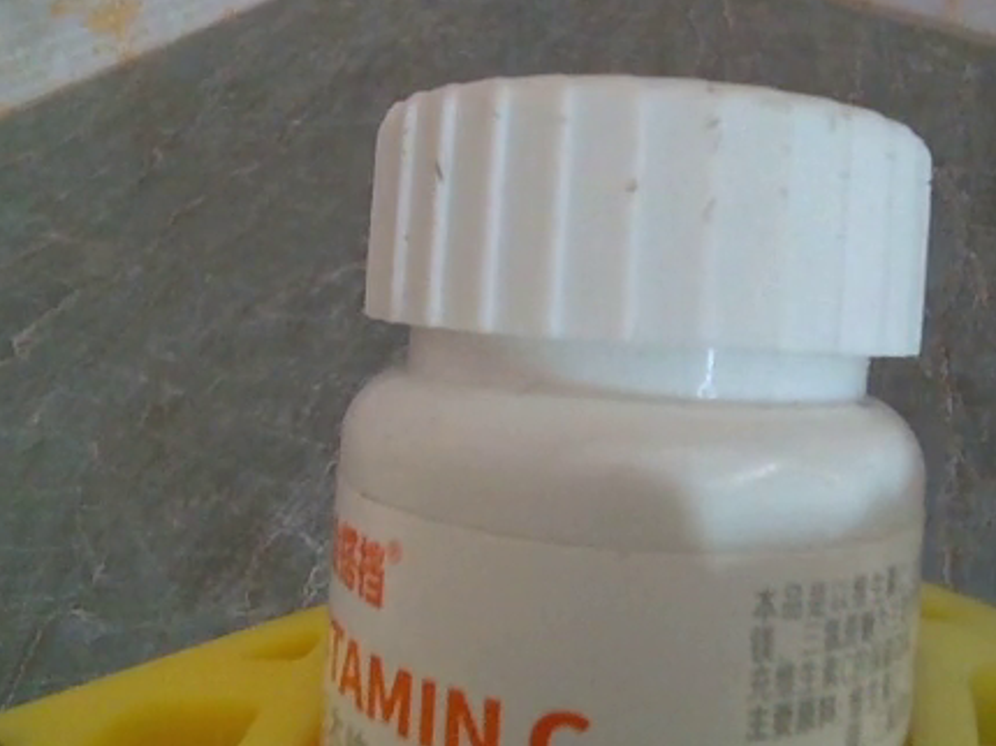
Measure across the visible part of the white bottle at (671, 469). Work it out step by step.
Physical size ≈ 4.0 cm
Edges: (342, 450), (922, 484)
Apparent size = √((922 − 342)² + (484 − 450)²) = 581 px
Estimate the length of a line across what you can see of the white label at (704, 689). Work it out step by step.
Physical size ≈ 4.0 cm
Edges: (327, 665), (909, 703)
Apparent size = √((909 − 327)² + (703 − 665)²) = 583 px
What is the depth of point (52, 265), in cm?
36.4
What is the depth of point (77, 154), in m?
0.426
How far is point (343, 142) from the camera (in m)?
0.440
